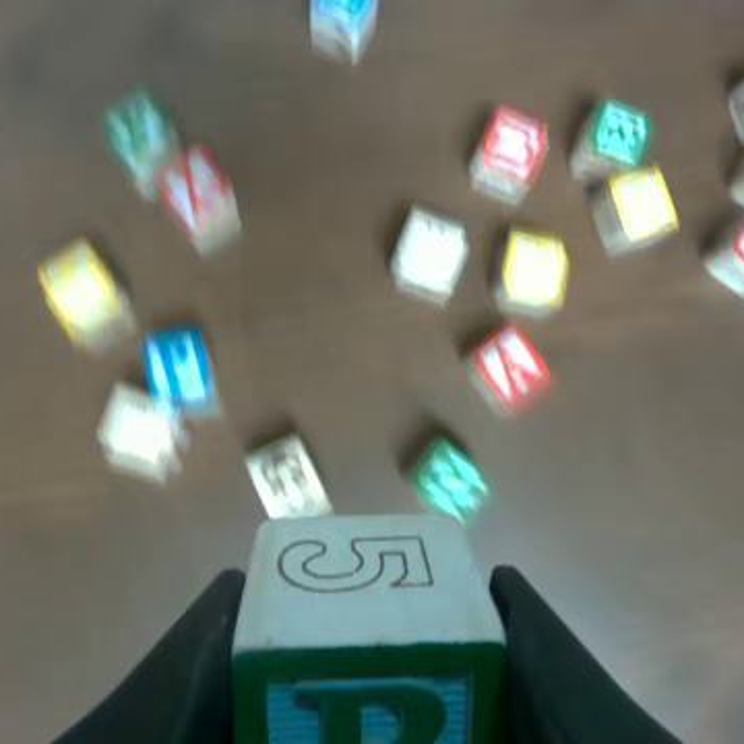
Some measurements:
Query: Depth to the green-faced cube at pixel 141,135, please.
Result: 0.352 m
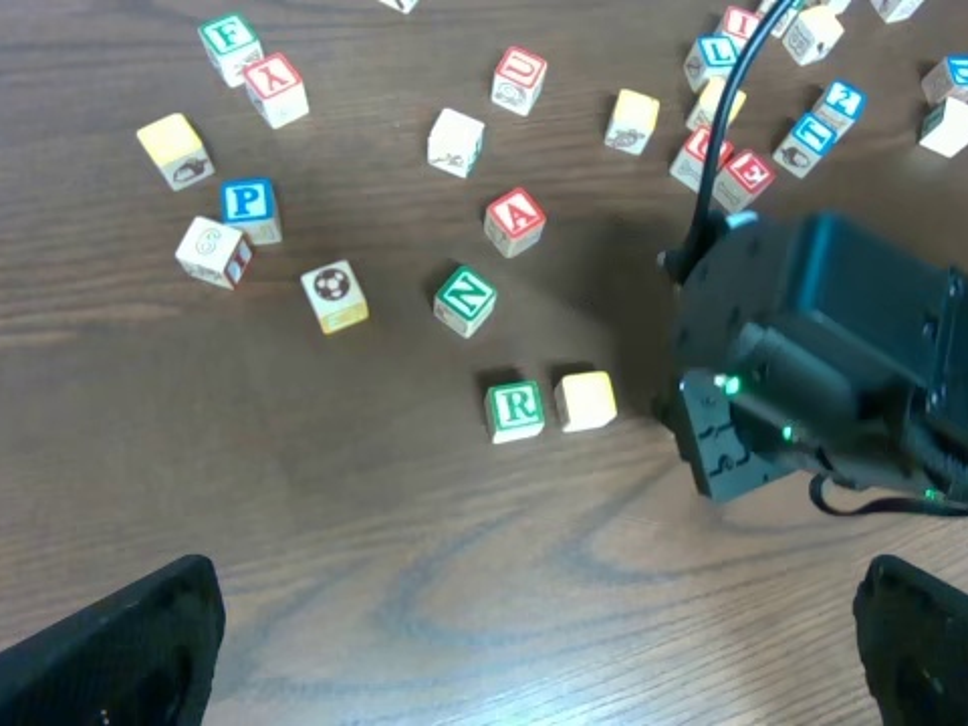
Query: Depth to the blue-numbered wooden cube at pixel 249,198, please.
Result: 0.404 m
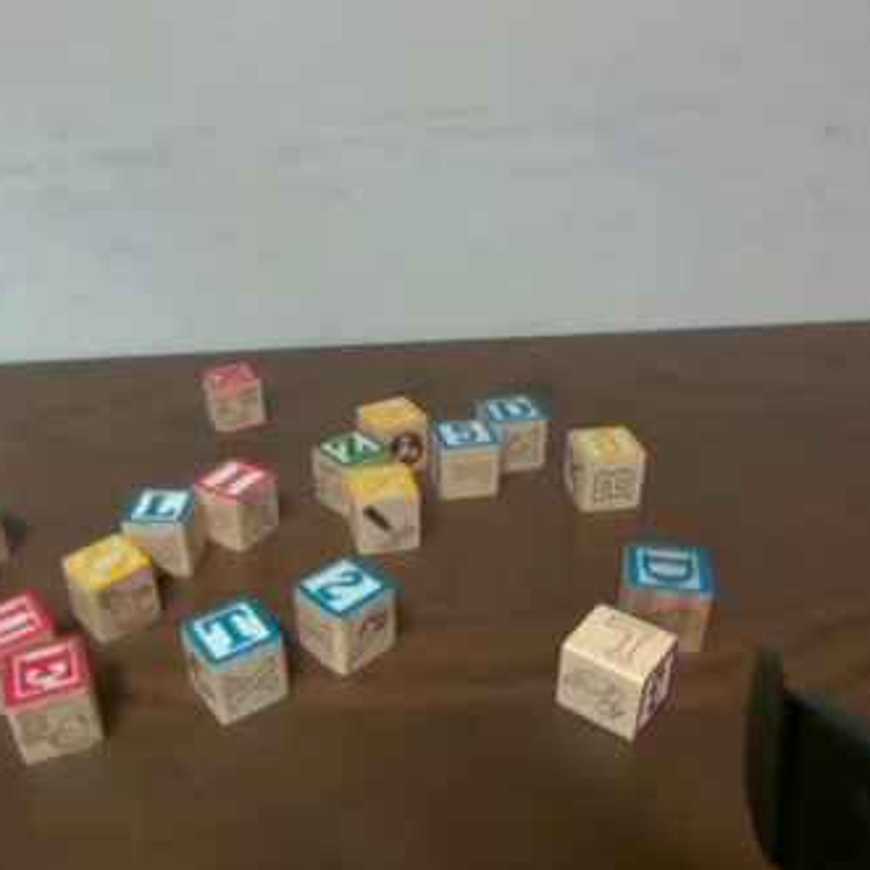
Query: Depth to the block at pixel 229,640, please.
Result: 0.317 m
